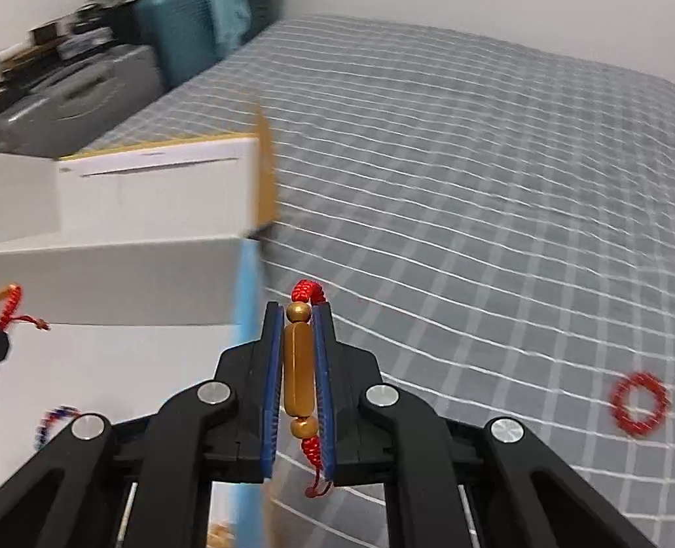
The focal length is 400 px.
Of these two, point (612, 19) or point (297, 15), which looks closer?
point (612, 19)

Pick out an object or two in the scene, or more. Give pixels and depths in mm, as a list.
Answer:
- bed [521, 197]: 535 mm

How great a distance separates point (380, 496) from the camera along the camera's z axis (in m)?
0.280

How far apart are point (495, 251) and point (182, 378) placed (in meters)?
0.374

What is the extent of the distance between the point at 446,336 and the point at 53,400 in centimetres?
39.9

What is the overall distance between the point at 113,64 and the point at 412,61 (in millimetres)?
716

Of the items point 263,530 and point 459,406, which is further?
point 459,406

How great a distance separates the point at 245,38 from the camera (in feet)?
3.381

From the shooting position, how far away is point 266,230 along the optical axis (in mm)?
504

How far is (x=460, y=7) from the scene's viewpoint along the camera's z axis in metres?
0.874

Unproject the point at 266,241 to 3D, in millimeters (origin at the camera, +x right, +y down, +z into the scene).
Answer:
(-86, -39, 486)

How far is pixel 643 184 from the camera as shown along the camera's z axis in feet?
1.781

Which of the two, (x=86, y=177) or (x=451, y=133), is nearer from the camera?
(x=86, y=177)

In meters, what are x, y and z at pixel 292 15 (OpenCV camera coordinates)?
(-0.136, -0.839, 1.115)

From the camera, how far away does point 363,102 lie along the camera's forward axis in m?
0.764

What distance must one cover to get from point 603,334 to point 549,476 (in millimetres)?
401

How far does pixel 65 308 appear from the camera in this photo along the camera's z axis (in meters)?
0.357

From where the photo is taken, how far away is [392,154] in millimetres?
626
